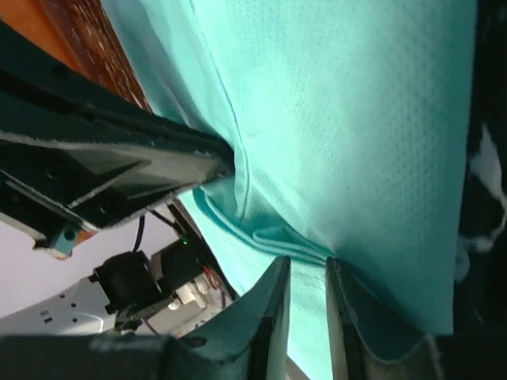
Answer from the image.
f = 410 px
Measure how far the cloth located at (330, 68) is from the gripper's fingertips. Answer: 7.9 cm
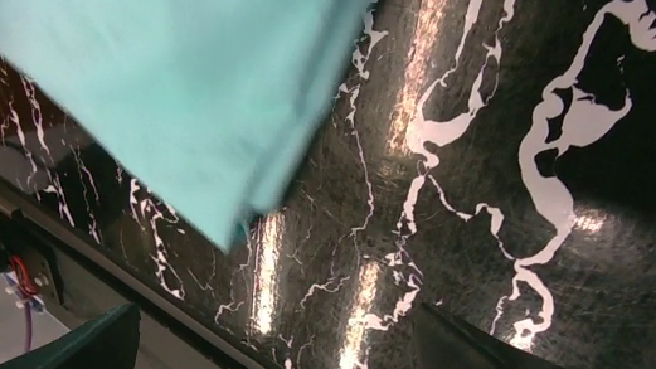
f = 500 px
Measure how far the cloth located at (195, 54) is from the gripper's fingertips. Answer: 11.7 cm
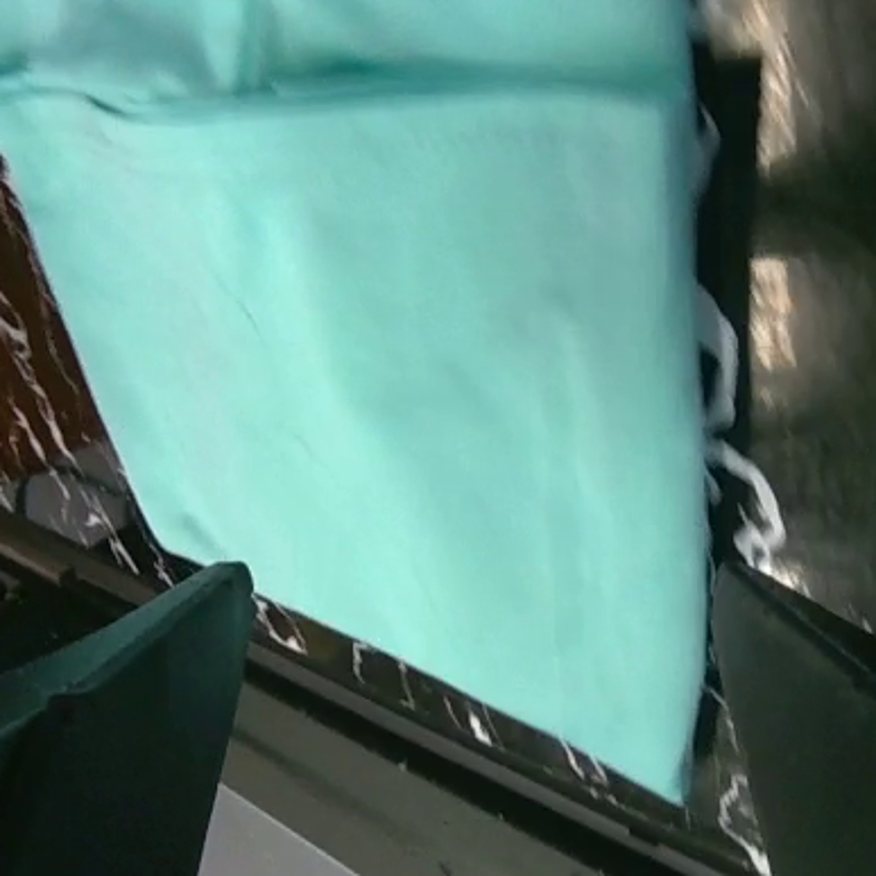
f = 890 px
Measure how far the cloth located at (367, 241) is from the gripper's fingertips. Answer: 8.8 cm
